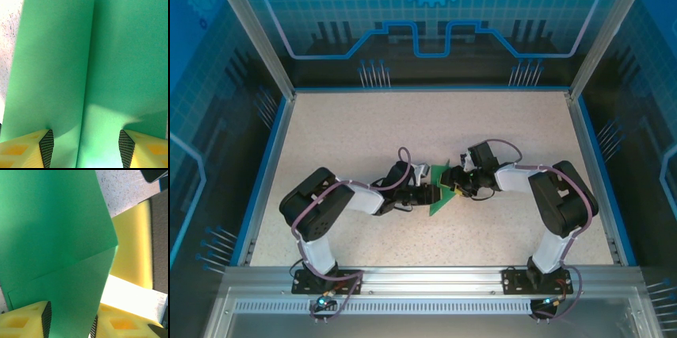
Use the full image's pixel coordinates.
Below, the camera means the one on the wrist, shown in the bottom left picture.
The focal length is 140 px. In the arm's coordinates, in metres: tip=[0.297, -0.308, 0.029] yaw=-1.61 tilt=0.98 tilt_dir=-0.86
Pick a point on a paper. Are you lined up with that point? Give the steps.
Paper: at (46, 231)
Spot straight below the gripper: (69, 308)
Gap right in the image ~ -0.022 m
Gap up in the image ~ 0.047 m
Image right, in the arm's axes = (cos(yaw), sin(yaw)) = (cos(-1.61), sin(-1.61)) = (-0.039, -0.999)
Image up, in the arm's axes = (-sin(yaw), cos(yaw)) = (0.999, -0.039)
Move = gap right * image right + gap up * image up = -0.022 * (-0.039, -0.999) + 0.047 * (0.999, -0.039) = (0.048, 0.020) m
New position = tip + move = (0.297, -0.308) + (0.048, 0.020) = (0.345, -0.288) m
Distance to move = sqrt(0.048**2 + 0.020**2) = 0.052 m
Lined up (within 0.02 m)? 0.052 >= 0.02, so no
